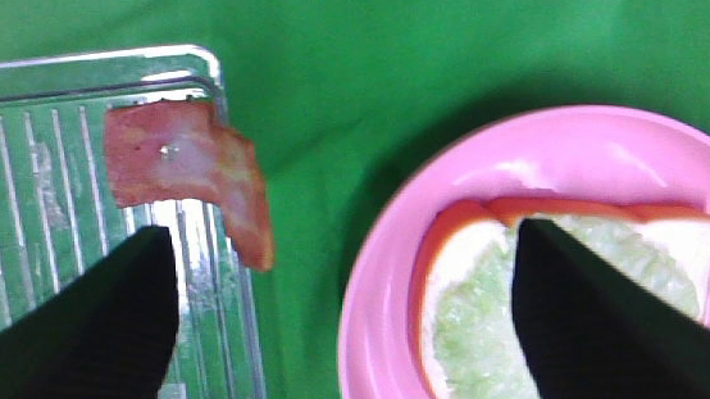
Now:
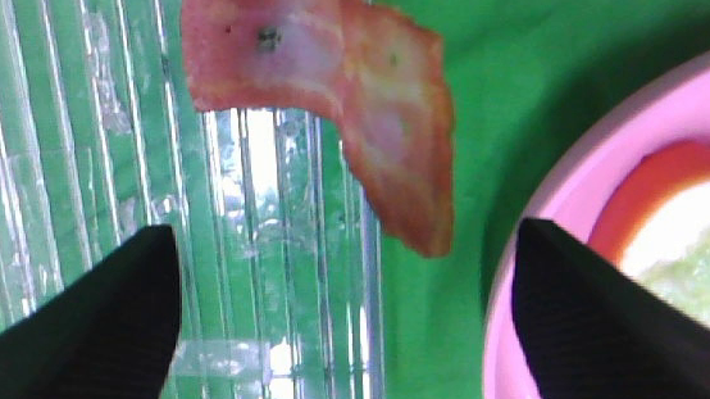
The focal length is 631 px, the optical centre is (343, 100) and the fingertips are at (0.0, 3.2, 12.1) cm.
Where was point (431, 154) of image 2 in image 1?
[256, 209]
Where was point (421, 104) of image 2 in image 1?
[248, 181]
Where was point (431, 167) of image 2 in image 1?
[257, 216]
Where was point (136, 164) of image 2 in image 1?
[73, 252]
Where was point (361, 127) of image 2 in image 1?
[226, 202]
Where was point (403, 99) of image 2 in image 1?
[240, 180]
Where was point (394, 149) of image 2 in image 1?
[240, 210]
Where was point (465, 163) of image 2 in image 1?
[316, 228]
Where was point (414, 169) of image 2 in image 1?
[250, 220]
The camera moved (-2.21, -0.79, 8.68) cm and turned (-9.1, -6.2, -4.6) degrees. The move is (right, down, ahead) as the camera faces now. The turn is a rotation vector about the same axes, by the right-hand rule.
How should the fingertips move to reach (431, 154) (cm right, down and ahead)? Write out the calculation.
Match in image 1: (256, 209)
Lens distortion: small
Without the rotation = (256, 209) rotated by (9.1, 6.2, 4.6) degrees = (321, 103)
Parallax in x = 321 - 431 = -110 px
Pixels from centre = 321 - 343 = -22 px
Depth = (focal length × move right - pixels from centre × move ahead) / parallax = (631 × (-2.21) - (-22) × 8.68) / (-110) = (-1394.51 - (-190.96)) / (-110) = -1203.55 / (-110) = 10.9 cm
Right of the camera = (x - centre x) × depth / focal length = (431 - 343) × 10.9 / 631 = 1.5 cm
Down from the camera = (y - centre y) × depth / focal length = (154 - 100) × 10.9 / 631 = 0.9 cm
From the fingertips = (right, down, depth) - fingertips = (1.5, 0.9, 10.9) - (0.0, 3.2, 12.1) = (1.5, -2.3, -1.2) cm
Would the fingertips close on that exact spot? no
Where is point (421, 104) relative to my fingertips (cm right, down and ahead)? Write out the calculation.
Match in image 1: (248, 181)
Lens distortion: small
Without the rotation = (248, 181) rotated by (9.1, 6.2, 4.6) degrees = (315, 75)
Parallax in x = 315 - 421 = -106 px
Pixels from centre = 315 - 343 = -28 px
Depth = (focal length × move right - pixels from centre × move ahead) / parallax = (631 × (-2.21) - (-28) × 8.68) / (-106) = (-1394.51 - (-243.04)) / (-106) = -1151.47 / (-106) = 10.9 cm
Right of the camera = (x - centre x) × depth / focal length = (421 - 343) × 10.9 / 631 = 1.3 cm
Down from the camera = (y - centre y) × depth / focal length = (104 - 100) × 10.9 / 631 = 0.1 cm
From the fingertips = (right, down, depth) - fingertips = (1.3, 0.1, 10.9) - (0.0, 3.2, 12.1) = (1.3, -3.1, -1.2) cm
Would the fingertips close on that exact spot? no
